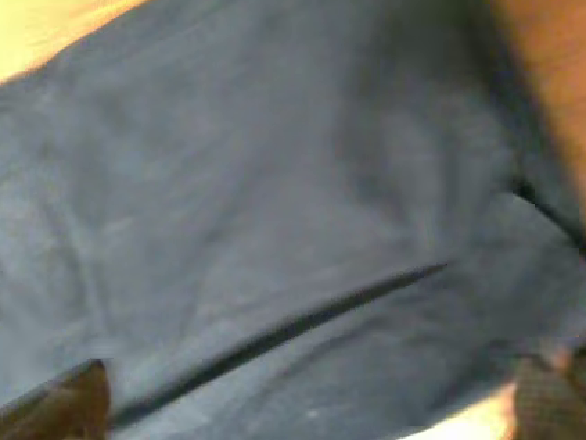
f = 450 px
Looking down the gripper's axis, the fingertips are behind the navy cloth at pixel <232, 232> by 17.3 centimeters.
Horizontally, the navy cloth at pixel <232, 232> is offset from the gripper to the left.
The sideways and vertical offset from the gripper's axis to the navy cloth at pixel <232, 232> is 4.7 centimeters left and 4.2 centimeters down.
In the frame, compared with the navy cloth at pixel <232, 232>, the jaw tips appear lower.
